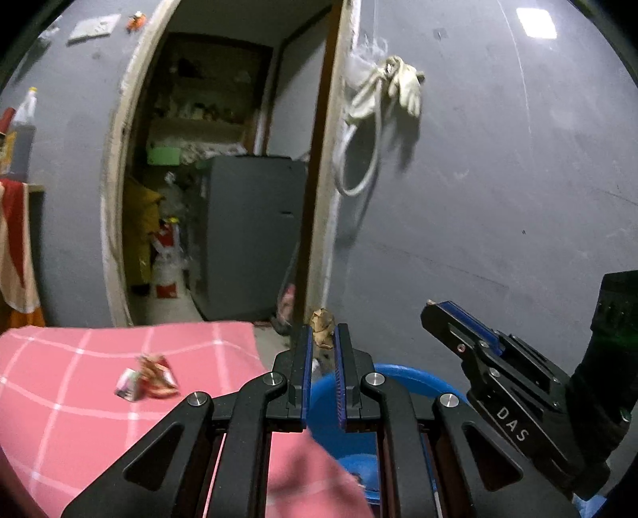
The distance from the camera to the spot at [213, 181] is 35.4 inches.
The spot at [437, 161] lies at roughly 23.9 inches from the camera.
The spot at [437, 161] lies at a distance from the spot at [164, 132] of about 70.3 inches.
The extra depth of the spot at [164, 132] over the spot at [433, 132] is 28.5 inches.
